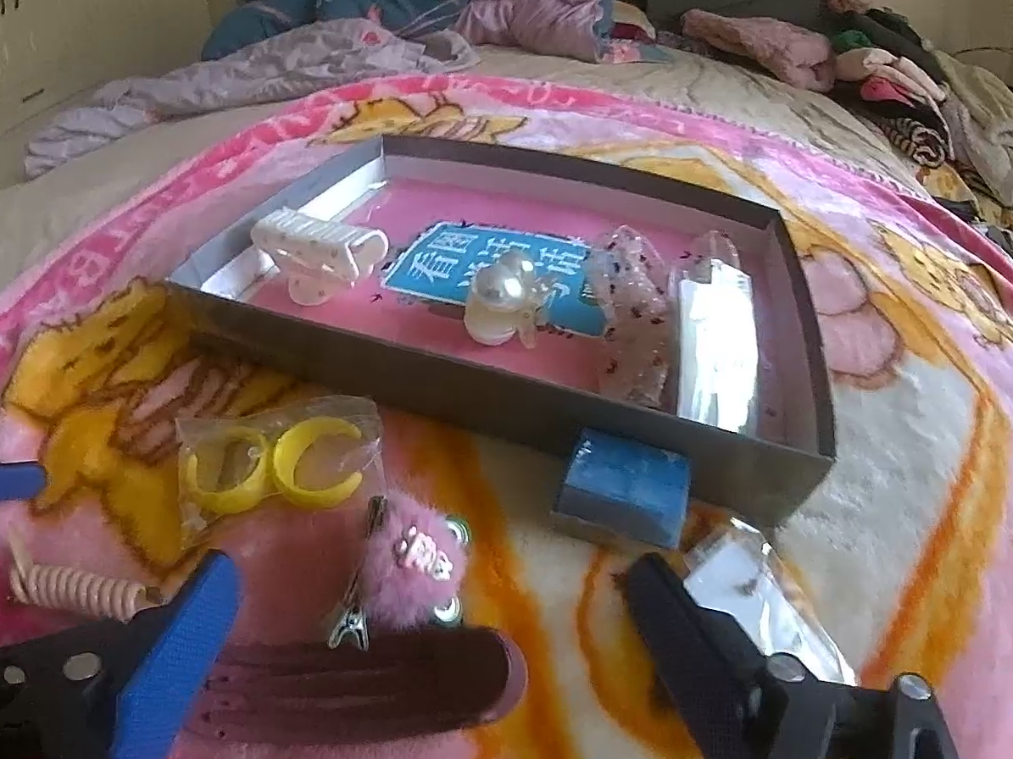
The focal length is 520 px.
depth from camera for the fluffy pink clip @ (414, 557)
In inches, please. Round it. 5 in
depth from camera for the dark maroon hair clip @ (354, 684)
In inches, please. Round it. 5 in
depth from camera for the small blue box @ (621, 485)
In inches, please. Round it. 6 in
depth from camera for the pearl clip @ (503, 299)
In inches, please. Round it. 8 in
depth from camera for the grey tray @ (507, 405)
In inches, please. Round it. 7 in
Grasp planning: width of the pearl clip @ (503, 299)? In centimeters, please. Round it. 3 cm
